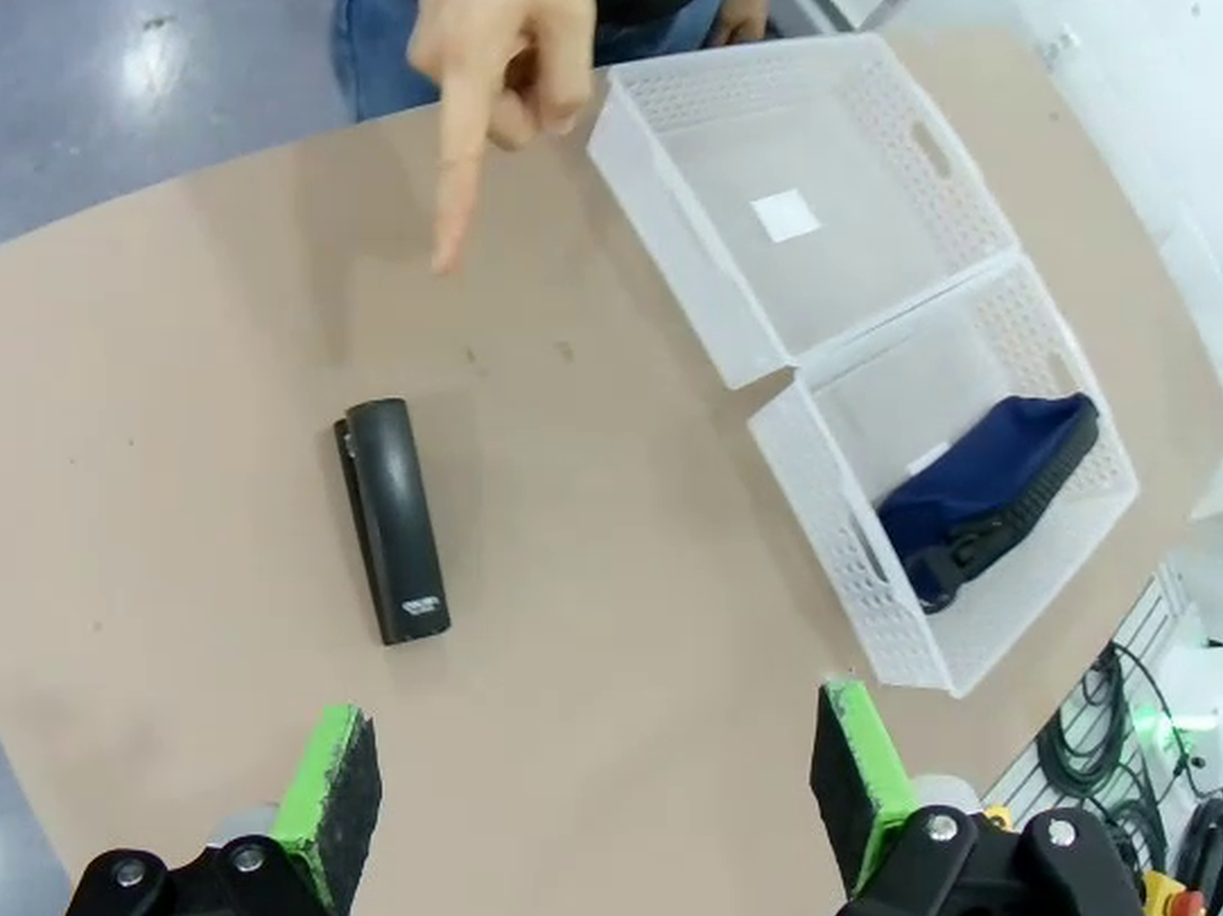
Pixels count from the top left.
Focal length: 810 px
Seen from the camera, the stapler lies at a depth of 36.4 cm.
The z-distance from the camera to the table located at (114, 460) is 37.0 cm.
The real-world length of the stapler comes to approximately 11.2 cm.
